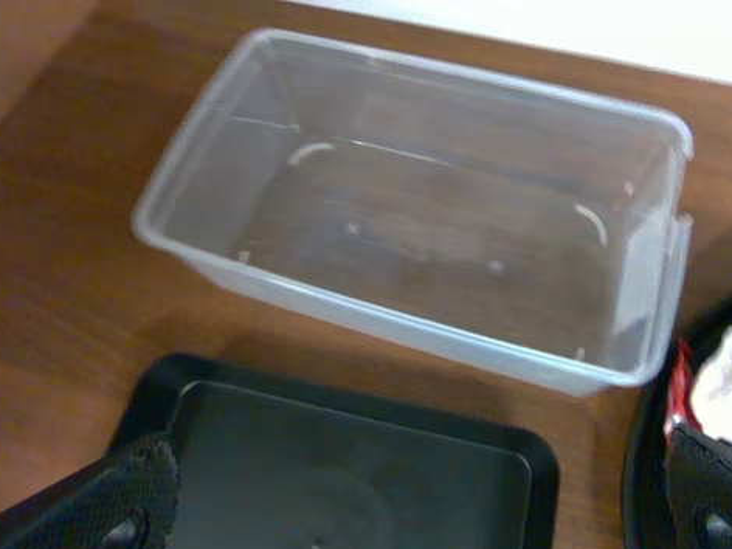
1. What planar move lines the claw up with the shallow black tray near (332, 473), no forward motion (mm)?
left by 60mm, down by 187mm
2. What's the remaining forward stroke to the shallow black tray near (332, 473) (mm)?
around 169mm
